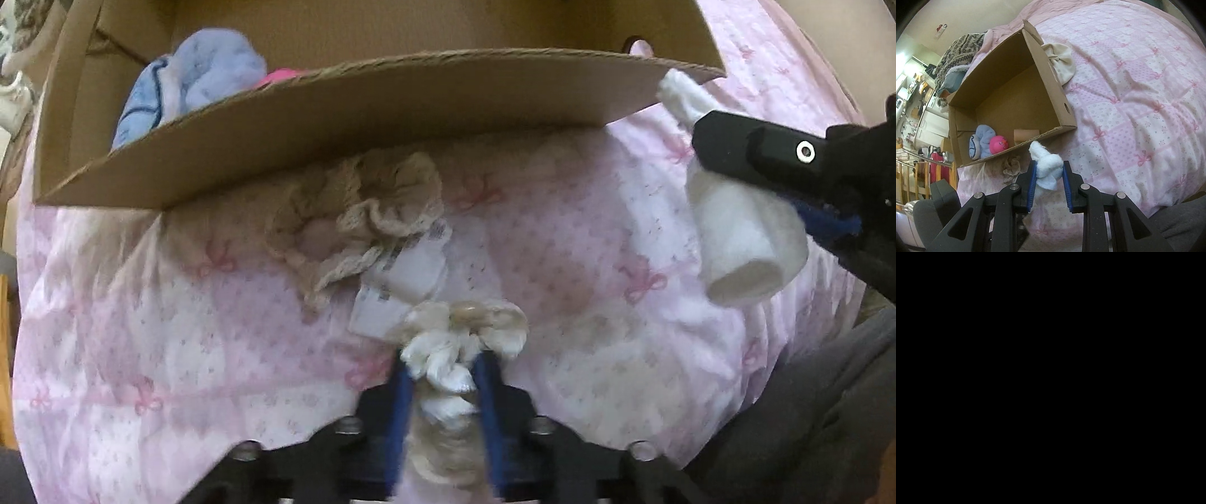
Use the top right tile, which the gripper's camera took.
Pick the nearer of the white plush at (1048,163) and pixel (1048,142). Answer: white plush at (1048,163)
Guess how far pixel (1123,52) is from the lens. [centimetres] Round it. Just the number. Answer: 19
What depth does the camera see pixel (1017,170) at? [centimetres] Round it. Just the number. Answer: 21
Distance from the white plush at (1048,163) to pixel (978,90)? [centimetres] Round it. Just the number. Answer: 27
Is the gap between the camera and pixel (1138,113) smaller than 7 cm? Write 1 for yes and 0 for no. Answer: 0
